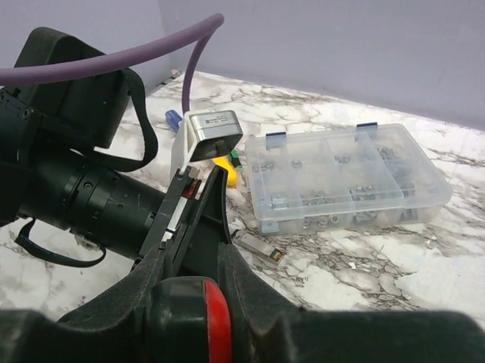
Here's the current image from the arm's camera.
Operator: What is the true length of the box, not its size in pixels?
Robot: 20.0 cm
